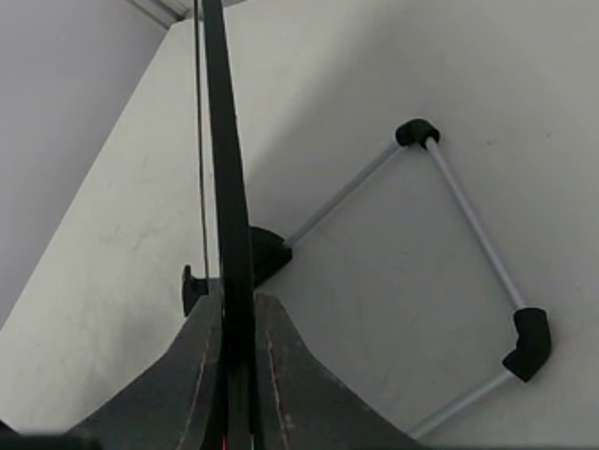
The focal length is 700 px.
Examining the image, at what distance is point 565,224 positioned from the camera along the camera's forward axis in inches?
10.72

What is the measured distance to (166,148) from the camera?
640mm

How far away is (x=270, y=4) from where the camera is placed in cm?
61.5

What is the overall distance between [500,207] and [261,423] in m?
0.237

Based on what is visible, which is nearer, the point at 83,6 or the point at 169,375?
the point at 169,375

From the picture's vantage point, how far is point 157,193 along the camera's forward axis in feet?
1.969

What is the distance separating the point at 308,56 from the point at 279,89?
32 mm

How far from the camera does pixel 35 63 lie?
79.6 centimetres

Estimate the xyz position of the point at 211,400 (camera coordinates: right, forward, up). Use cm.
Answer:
(-1.1, 8.9, -2.3)

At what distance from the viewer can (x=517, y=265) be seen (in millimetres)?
279

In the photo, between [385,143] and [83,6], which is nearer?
[385,143]

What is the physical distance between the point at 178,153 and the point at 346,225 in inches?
10.80

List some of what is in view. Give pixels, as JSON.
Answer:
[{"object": "whiteboard", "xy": [213, 62]}, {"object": "thin wire stand", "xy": [477, 225]}]

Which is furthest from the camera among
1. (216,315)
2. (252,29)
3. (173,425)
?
(252,29)

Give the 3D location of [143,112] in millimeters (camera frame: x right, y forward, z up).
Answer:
(-171, 754, 122)

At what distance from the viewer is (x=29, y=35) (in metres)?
0.789

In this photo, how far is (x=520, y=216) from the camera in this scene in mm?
290

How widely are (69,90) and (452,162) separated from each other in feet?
1.999
